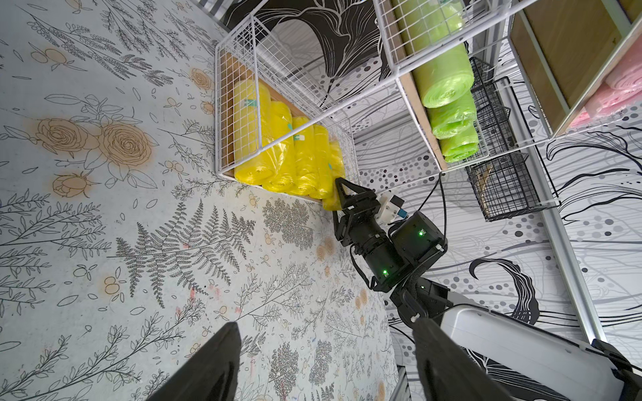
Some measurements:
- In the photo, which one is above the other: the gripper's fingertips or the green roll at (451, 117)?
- In the photo, the green roll at (451, 117) is above the gripper's fingertips.
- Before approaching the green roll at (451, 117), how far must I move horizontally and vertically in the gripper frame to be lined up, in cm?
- To center the green roll at (451, 117) on the tool axis, the gripper moves 14.0 centimeters to the right and 5.3 centimeters up.
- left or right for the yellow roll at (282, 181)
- I'm going with left.
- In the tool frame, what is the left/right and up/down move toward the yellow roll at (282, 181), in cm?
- You'd move 6.4 centimeters to the left and 3.9 centimeters down.
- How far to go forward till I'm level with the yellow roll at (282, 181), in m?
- 0.251 meters from the fingertips.
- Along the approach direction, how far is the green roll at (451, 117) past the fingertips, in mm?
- Roughly 199 millimeters.
